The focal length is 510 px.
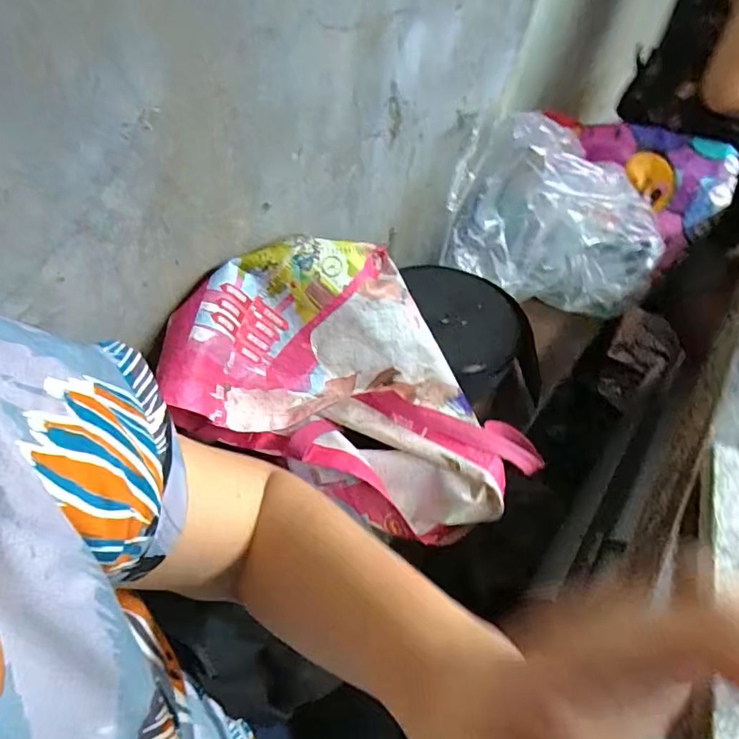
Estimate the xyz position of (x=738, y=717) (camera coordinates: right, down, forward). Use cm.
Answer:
(21.2, 20.0, 29.4)

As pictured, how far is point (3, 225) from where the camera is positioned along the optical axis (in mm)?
355

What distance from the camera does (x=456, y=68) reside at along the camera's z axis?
76.4 centimetres

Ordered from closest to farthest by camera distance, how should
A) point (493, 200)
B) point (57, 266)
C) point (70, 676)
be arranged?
point (70, 676)
point (57, 266)
point (493, 200)

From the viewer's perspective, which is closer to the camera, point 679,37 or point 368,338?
point 368,338

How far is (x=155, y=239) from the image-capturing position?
47.3 centimetres

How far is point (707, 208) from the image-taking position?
0.88 m

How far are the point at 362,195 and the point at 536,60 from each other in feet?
1.82

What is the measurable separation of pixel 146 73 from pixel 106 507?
0.33 meters

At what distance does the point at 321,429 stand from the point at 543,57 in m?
0.88

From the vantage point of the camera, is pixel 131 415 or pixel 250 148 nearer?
pixel 131 415

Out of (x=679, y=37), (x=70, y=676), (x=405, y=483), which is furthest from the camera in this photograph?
(x=679, y=37)

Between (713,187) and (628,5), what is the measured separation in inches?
23.90

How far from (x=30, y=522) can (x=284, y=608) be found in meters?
0.15

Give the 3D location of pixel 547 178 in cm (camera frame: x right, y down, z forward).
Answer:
(27.2, -29.1, 81.1)

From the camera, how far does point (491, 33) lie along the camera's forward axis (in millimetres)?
765

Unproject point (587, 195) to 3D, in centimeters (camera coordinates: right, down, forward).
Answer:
(34.6, -27.6, 84.6)

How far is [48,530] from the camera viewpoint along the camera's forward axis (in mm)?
182

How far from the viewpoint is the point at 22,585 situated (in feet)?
0.59

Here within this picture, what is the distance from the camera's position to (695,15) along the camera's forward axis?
2.970 feet

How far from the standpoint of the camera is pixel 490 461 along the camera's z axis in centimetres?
54.1

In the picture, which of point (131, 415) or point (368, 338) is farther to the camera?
point (368, 338)

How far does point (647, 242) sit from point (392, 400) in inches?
21.83
